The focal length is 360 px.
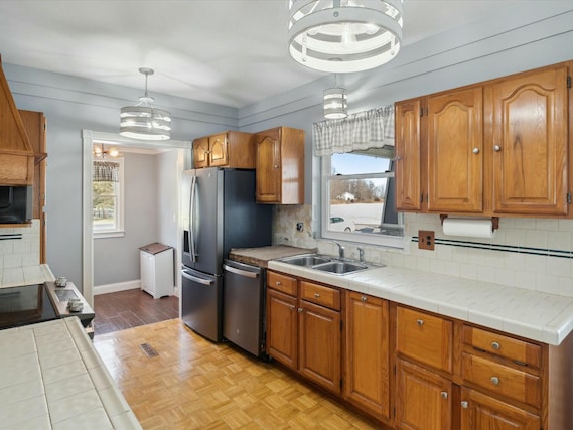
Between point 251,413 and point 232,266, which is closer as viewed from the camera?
point 251,413

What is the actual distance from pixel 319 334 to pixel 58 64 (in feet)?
10.5

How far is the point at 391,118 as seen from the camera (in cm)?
283

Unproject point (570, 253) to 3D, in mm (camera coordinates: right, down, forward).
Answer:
(1562, 210, 1954)

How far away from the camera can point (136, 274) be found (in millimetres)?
5884

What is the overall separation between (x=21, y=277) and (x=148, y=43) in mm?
1929

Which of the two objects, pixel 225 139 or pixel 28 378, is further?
pixel 225 139

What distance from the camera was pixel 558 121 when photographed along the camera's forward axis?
175cm

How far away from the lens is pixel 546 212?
5.90 feet

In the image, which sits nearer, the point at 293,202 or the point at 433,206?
the point at 433,206

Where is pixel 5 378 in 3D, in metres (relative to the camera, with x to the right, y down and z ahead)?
(-0.86, 0.50, 1.14)

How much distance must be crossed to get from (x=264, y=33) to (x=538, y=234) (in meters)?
2.23

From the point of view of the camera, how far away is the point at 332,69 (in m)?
1.50

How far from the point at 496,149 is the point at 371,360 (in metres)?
1.45

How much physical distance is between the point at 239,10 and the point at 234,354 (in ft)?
9.26

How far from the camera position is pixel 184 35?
8.74ft

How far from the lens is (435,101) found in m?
2.24

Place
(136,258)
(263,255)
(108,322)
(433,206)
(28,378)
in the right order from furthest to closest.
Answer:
(136,258), (108,322), (263,255), (433,206), (28,378)

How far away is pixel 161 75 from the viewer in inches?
136

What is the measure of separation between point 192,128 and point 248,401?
9.91 ft

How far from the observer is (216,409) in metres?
2.51

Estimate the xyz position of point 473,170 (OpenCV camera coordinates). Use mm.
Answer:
(1084, -257, 2069)

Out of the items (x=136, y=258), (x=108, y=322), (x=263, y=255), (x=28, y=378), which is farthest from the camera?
(x=136, y=258)
